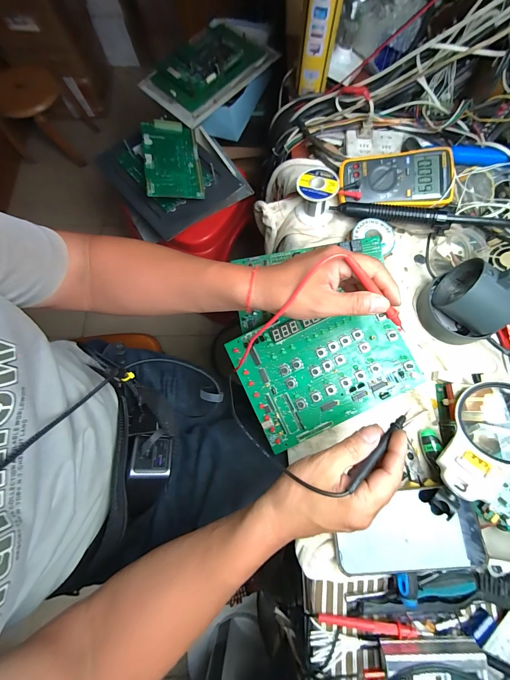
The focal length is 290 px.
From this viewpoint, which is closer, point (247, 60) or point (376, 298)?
point (376, 298)

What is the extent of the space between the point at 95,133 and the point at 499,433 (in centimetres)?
175.2

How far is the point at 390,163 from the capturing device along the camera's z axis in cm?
43.9

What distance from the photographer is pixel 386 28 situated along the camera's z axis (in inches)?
19.50

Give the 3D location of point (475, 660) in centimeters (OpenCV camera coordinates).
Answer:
(23.0, 32.7, 32.0)

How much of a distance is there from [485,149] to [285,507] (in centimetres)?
62.0

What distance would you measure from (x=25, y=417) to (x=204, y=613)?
9.28 inches

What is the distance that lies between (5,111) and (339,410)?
1496 millimetres

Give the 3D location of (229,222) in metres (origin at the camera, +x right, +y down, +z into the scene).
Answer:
(-0.063, -0.316, 0.751)

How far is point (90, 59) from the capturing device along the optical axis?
1218mm

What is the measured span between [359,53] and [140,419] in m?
0.79

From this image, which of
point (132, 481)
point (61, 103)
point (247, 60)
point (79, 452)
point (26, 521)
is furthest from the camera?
point (61, 103)

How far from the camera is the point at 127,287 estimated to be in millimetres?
343

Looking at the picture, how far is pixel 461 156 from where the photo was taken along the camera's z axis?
0.46 metres

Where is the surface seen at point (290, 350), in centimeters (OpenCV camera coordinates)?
(5.0, 1.0, 39.7)

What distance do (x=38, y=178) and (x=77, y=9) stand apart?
681mm

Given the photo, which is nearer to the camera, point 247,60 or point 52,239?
point 52,239

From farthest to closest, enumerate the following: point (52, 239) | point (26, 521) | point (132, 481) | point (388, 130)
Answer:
point (388, 130)
point (132, 481)
point (52, 239)
point (26, 521)

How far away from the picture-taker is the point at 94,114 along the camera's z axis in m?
1.27

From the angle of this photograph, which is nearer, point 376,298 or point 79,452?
point 376,298

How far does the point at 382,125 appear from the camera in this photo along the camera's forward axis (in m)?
0.49

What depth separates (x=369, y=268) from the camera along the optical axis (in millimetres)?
267

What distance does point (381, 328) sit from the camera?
37.9cm
